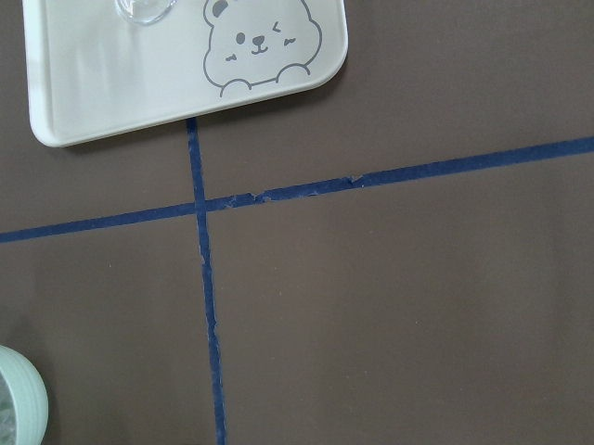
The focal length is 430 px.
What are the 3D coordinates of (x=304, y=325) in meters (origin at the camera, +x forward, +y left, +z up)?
(0.332, -0.005, -0.081)

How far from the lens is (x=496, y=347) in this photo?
0.29 m

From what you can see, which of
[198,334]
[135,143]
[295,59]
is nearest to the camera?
[295,59]

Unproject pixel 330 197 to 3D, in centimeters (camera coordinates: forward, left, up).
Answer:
(32.8, -2.5, 1.8)

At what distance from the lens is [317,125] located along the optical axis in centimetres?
33.2

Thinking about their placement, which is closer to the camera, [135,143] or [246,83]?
[246,83]

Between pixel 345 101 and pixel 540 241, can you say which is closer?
pixel 540 241

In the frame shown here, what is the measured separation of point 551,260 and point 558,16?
16.2 centimetres

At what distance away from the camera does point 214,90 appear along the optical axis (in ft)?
1.18

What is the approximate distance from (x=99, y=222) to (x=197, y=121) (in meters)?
0.13

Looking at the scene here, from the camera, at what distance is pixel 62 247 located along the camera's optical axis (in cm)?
41.1

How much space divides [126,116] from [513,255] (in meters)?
0.34

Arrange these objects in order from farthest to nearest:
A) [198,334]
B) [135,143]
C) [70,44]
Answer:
[70,44] > [135,143] > [198,334]

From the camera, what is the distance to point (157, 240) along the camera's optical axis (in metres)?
0.38

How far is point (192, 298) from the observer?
0.36 meters

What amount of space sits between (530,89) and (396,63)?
0.09m

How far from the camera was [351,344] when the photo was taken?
12.61 inches

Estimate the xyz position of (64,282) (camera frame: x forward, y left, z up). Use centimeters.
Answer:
(40.9, 22.3, -5.8)

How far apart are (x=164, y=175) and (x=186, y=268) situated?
8.4cm

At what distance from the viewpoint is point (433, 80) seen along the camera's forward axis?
306mm

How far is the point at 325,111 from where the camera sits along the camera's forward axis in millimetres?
331

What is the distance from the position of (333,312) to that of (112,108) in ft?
0.89

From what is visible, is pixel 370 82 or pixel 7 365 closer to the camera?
pixel 370 82
